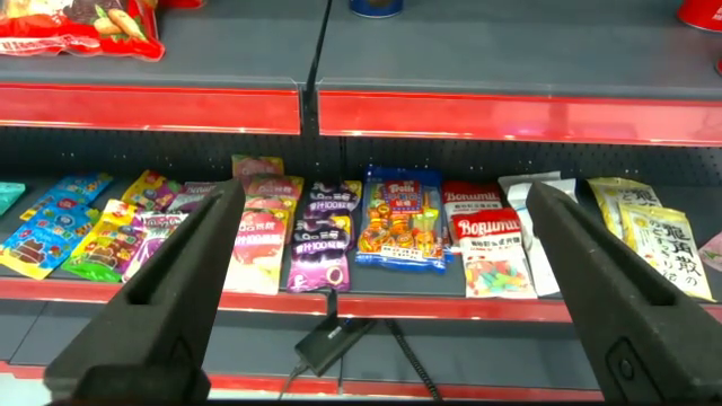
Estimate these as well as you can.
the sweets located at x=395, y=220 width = 15.8 centimeters
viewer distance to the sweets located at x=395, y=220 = 70.9 centimeters
